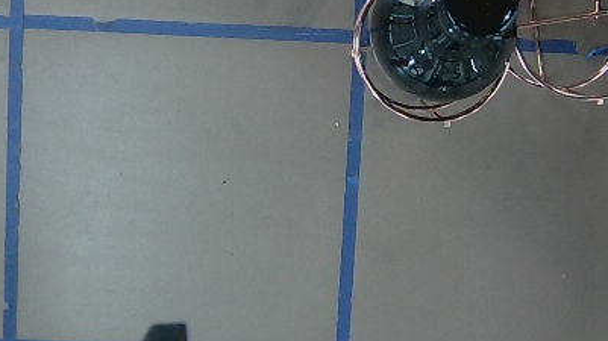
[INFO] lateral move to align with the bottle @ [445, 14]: Right by 2.2 cm.
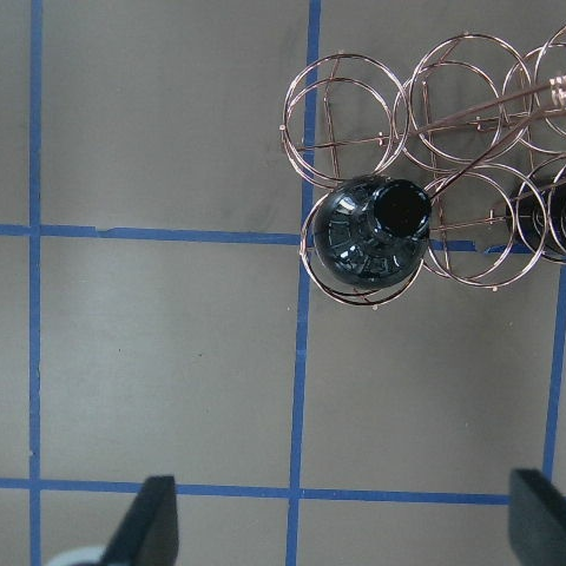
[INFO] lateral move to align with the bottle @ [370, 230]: Right by 2.0 cm.
